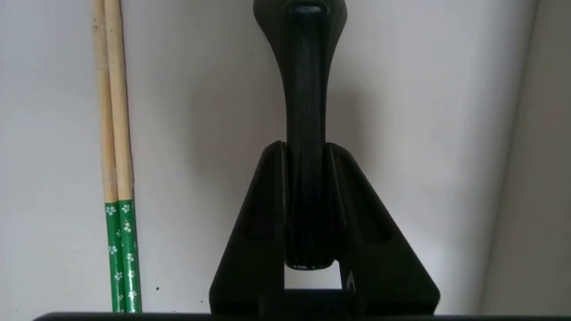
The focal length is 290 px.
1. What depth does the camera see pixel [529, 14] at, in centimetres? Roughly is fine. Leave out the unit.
15
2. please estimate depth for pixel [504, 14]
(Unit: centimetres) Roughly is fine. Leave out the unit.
15
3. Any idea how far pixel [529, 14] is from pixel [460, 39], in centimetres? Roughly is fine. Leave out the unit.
4
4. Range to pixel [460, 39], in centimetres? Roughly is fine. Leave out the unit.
15
